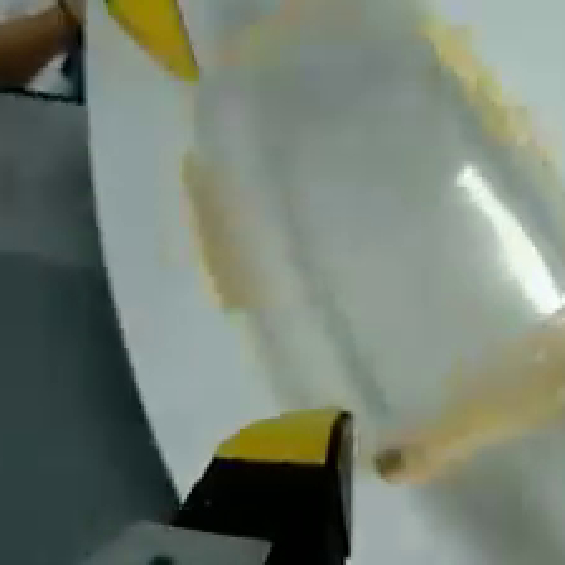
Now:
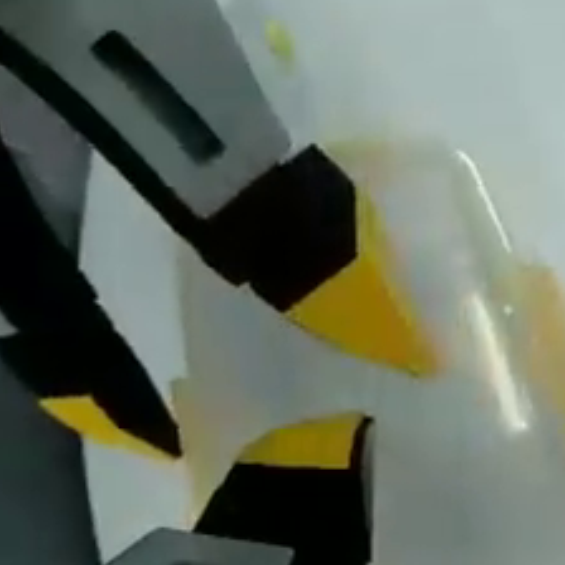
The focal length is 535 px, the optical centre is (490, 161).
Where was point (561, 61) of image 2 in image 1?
out of view
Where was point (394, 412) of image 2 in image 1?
[390, 226]
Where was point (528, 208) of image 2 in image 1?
[449, 38]
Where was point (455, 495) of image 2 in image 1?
[461, 275]
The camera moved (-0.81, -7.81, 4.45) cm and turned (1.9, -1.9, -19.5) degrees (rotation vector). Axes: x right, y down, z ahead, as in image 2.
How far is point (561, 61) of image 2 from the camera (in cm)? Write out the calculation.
Same point in image 1: out of view, so can't triangulate
Depth ≈ 27.2 cm
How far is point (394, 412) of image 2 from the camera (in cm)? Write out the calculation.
Same point in image 1: (390, 226)
Lens distortion: too large to triangulate
Depth ≈ 19.3 cm
